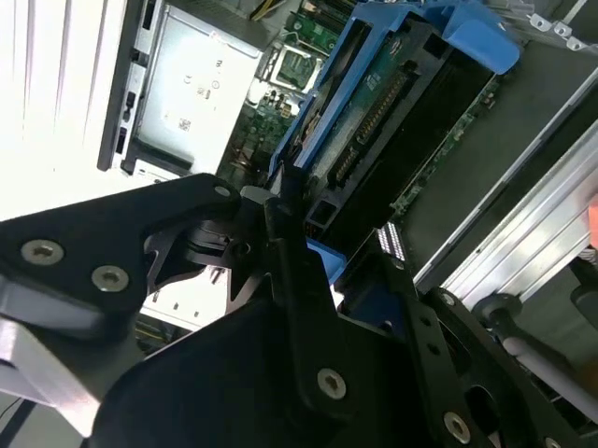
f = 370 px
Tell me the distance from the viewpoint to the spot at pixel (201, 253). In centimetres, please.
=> 10.8 centimetres.
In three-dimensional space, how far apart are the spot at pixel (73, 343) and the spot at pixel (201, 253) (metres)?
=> 0.046 metres.
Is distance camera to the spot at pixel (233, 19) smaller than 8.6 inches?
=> No.
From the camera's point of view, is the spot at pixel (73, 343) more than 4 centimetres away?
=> Yes.
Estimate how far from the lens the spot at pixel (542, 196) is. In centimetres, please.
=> 52.0 centimetres.
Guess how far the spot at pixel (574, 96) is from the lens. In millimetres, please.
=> 286 millimetres.
